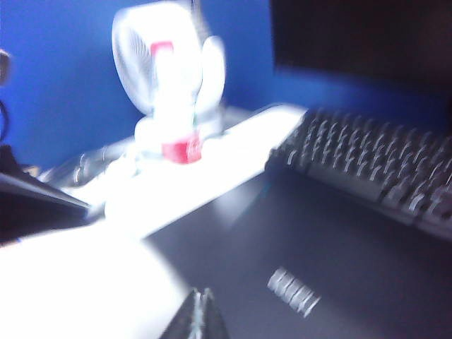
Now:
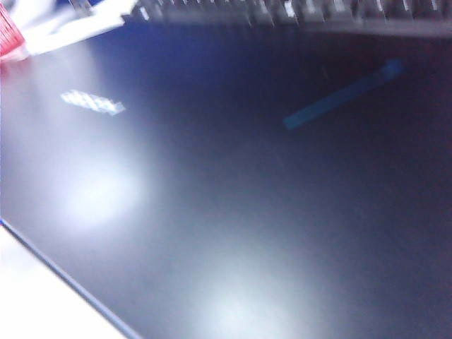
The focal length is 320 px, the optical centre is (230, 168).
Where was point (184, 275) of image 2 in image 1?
out of view
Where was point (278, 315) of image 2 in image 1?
on the gripper
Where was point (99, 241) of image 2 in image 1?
out of view
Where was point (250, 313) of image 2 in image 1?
out of view
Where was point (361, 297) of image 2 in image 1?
out of view
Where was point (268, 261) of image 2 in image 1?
out of view
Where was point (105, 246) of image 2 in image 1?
out of view
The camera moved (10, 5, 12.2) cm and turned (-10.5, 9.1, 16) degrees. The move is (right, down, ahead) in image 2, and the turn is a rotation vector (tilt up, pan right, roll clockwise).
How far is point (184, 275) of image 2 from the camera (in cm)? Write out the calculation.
In image 1: out of view, so can't triangulate
Depth ≈ 15.1 cm
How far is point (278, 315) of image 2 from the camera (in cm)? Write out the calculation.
In image 1: it moves with the camera, so can't triangulate
Depth ≈ 8.2 cm
